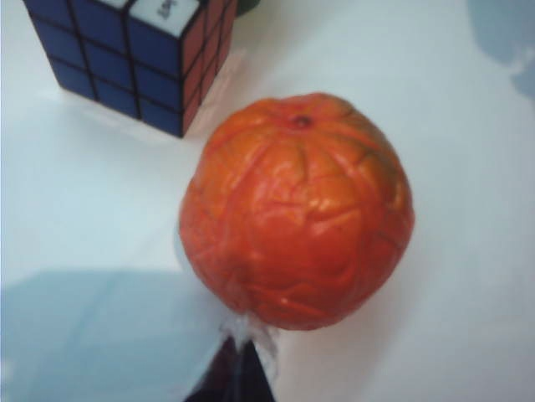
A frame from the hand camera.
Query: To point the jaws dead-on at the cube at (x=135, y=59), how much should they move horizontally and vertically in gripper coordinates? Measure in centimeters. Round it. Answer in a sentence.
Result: The gripper should go 4 centimeters to the left and 6 centimeters up.
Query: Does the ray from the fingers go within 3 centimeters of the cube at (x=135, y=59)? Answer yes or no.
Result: no
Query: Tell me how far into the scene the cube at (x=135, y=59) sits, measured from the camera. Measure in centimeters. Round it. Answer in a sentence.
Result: In this image, the depth of the cube at (x=135, y=59) is roughly 13 centimeters.
